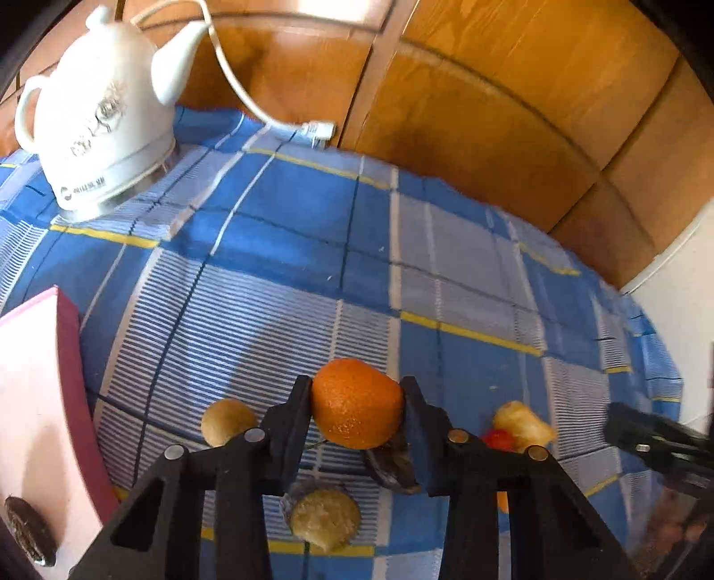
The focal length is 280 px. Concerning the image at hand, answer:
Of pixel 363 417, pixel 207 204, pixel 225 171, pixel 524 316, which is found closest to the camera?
pixel 363 417

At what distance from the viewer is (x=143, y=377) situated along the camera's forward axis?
115 mm

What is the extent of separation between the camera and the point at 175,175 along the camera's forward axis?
0.647 ft

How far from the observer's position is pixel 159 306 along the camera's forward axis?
136mm

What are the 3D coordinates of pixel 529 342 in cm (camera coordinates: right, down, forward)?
(17.0, 3.1, 22.9)

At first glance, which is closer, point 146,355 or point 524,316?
point 146,355

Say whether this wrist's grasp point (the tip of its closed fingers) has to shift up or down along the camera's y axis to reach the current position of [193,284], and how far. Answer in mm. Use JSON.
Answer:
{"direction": "up", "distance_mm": 51}

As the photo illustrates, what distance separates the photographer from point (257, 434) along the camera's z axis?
7.8 cm

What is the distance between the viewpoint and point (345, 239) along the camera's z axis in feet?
0.70

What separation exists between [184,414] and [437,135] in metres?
0.38

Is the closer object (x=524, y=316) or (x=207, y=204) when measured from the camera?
(x=207, y=204)

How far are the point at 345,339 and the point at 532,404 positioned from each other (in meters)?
0.18

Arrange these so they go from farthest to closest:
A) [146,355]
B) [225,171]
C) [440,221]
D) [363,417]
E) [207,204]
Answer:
[440,221], [225,171], [207,204], [146,355], [363,417]

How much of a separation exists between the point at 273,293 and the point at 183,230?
0.09 metres

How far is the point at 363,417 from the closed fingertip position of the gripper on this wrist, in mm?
33

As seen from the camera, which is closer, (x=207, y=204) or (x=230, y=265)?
(x=230, y=265)

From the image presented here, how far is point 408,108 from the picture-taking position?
0.26 meters

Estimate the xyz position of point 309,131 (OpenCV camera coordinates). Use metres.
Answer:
(-0.054, -0.211, 0.270)

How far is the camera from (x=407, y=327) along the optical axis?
19.2 centimetres

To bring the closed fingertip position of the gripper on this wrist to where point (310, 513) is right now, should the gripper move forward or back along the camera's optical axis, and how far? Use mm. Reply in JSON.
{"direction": "back", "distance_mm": 37}

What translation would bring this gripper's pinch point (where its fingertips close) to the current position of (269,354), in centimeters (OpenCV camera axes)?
(-4.8, -1.0, 1.9)

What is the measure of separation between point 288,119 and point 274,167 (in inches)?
4.51

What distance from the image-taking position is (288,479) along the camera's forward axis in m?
0.07

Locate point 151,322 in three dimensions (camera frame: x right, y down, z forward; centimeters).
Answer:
(-12.1, 0.7, 13.0)

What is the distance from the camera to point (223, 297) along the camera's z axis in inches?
6.13

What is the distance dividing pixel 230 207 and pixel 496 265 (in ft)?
0.87

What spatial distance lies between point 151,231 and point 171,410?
13.2 cm
